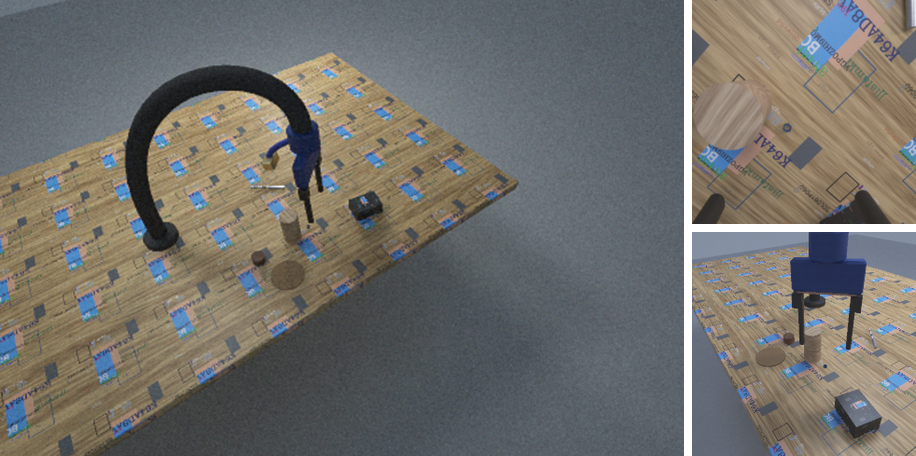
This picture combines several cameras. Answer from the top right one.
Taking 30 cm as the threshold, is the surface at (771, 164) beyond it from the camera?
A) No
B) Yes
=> A
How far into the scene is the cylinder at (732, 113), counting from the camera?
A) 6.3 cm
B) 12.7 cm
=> B
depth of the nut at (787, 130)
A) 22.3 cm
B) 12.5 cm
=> A
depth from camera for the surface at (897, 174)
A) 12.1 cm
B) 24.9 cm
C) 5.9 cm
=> B
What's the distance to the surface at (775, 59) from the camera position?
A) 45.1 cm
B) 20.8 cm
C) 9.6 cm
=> B
